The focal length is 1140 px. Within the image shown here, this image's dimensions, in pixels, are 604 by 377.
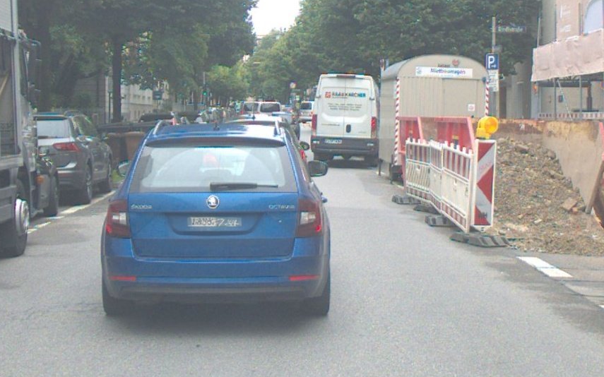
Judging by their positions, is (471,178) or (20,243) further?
(471,178)

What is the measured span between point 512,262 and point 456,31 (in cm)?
2747

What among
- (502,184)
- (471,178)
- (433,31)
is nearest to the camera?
(471,178)

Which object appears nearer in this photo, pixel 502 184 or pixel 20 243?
pixel 20 243

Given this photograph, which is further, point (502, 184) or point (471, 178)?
point (502, 184)

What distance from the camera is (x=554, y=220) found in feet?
50.8

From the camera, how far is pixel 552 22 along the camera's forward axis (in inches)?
1574

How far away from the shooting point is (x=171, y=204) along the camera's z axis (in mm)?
7788

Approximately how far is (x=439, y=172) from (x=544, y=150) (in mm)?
1688

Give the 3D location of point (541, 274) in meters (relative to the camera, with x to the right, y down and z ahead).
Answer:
(2.44, 0.83, 11.82)

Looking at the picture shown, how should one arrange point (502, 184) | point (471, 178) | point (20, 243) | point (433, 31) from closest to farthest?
point (20, 243), point (471, 178), point (502, 184), point (433, 31)

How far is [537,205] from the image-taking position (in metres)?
15.8

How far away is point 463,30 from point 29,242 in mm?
28169

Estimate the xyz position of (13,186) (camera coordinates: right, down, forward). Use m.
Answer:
(-3.12, -0.02, 12.23)

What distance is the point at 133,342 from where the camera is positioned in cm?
773

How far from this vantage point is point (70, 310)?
29.8 ft

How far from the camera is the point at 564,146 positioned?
17525 mm

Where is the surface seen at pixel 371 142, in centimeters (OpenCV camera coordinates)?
(204, -128, 3374)

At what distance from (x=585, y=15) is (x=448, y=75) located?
6.19m

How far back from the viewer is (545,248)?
1394cm

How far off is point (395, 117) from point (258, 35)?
51.1 m

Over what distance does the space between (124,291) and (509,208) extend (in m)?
8.96

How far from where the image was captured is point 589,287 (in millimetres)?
10867
